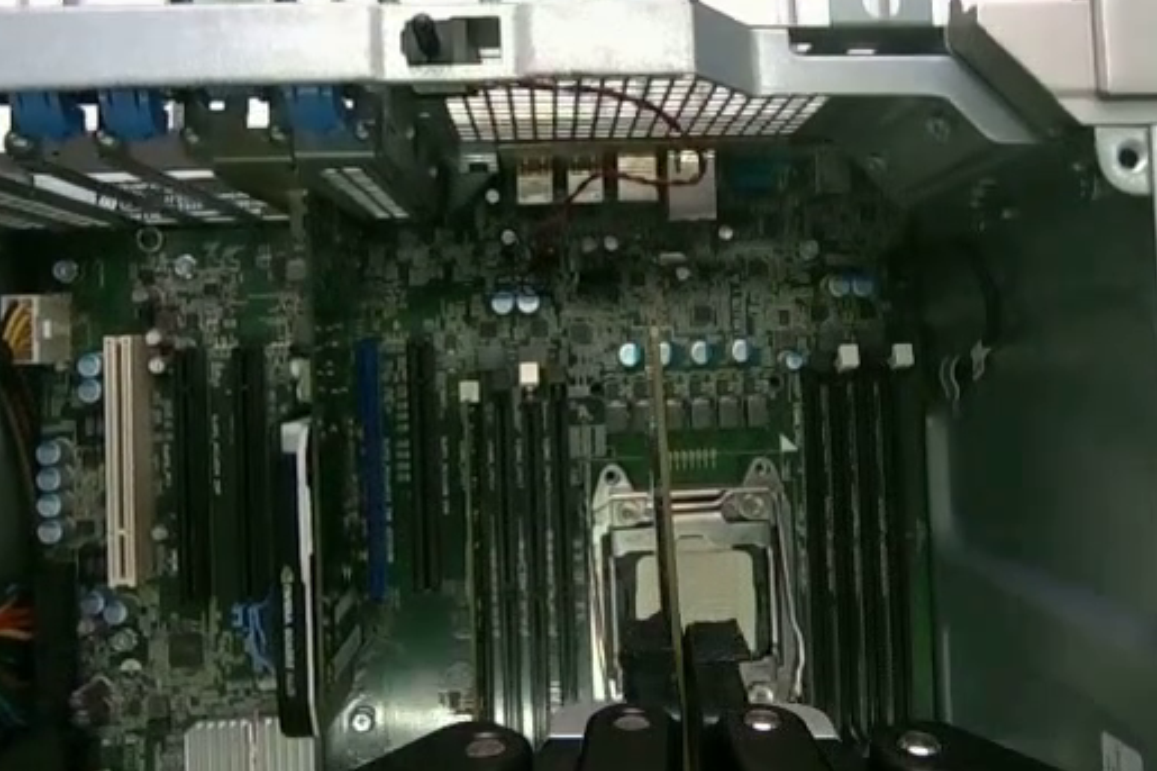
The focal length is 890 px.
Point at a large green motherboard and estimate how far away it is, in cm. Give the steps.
Location: (459, 363)
Opposite edges: (49, 552), (904, 411)
Apparent size = sqrt((904 - 49)^2 + (552 - 411)^2) = 867 px
Physical size: about 31.1 cm
Distance from the camera = focal length * physical size / apparent size = 890 * 31.1 / 867 = 31.9 cm
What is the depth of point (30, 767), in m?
0.269
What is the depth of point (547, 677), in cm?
32.1
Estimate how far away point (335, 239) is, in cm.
27.6
